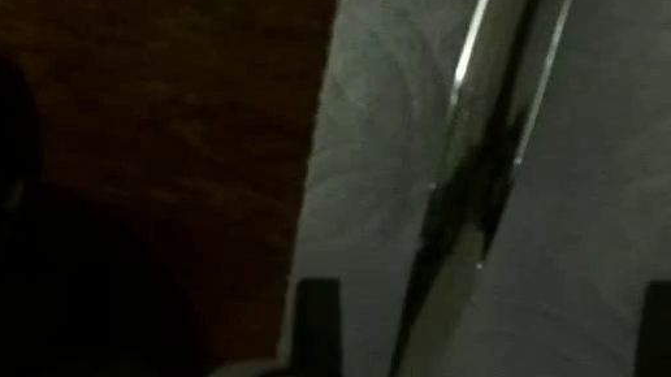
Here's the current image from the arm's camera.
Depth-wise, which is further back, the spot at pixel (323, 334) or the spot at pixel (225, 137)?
the spot at pixel (225, 137)
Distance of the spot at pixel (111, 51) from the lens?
roughly 172 mm
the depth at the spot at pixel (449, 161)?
roughly 167 mm
